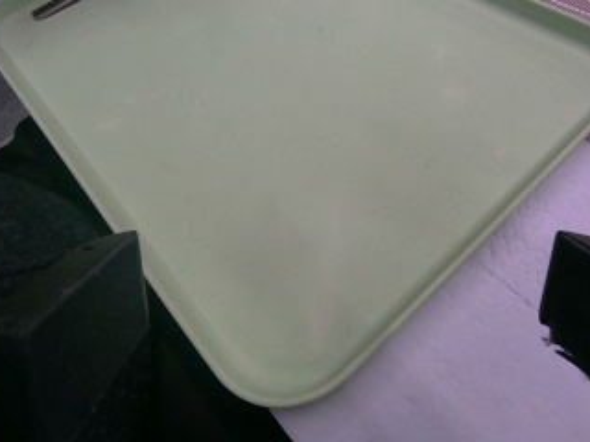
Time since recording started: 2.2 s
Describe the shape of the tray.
The tray is a flat rectangle with rounded corners and a raised rim.
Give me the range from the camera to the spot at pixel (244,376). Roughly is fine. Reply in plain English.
Maybe 17 cm.
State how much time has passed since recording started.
2.2 s have passed since recording started.
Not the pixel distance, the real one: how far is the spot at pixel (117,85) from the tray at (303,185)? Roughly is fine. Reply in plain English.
Looks like 15 cm.
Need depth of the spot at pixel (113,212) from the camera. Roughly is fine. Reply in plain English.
I'd say 21 cm.
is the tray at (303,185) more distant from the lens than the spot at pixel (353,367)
Yes
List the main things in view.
Pale green tray, dark gripper fingers, light purplish surface, dark fabric-like area, part of a metallic object
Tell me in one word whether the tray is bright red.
No.
